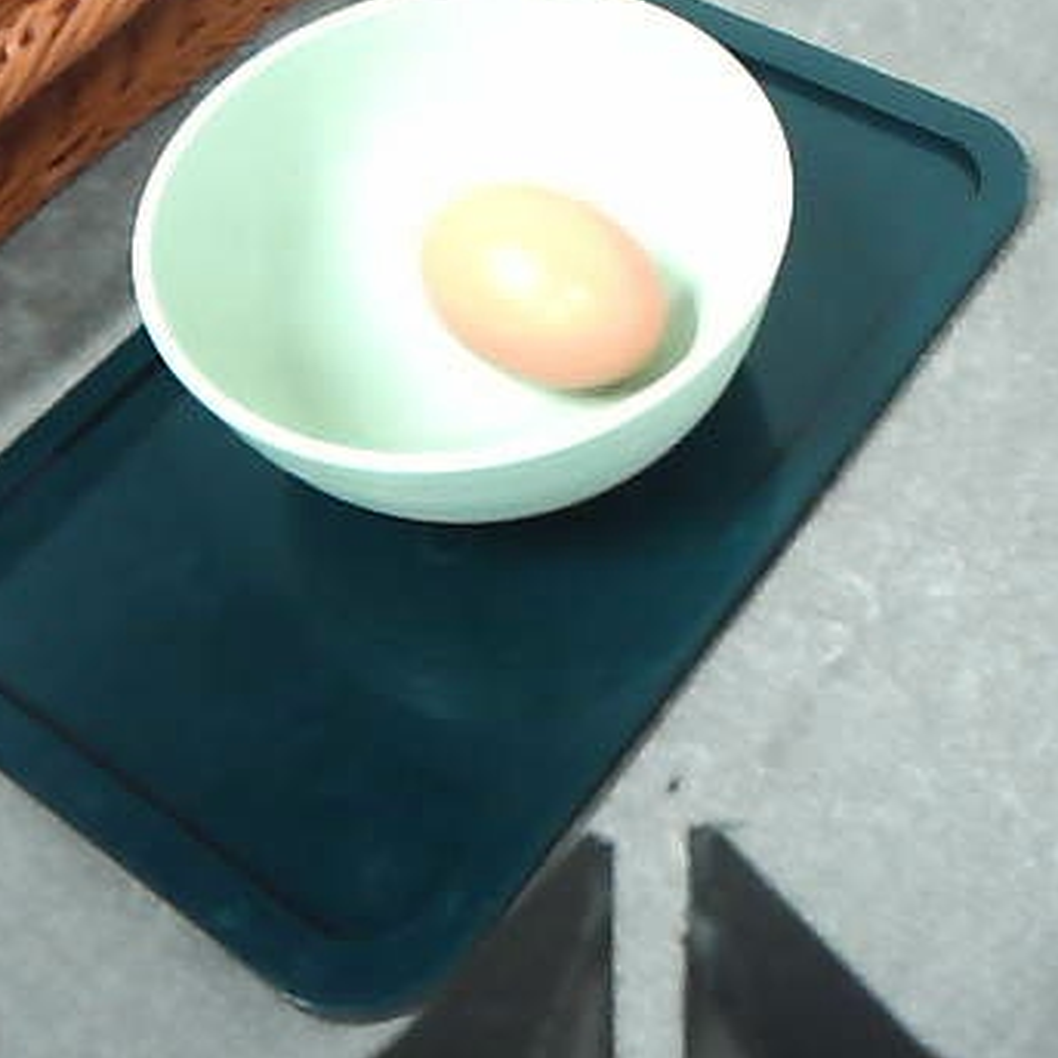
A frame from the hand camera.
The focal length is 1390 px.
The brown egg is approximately 39 mm in width.
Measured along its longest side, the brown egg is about 58 mm.
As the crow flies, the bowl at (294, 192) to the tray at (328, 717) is 121 mm.
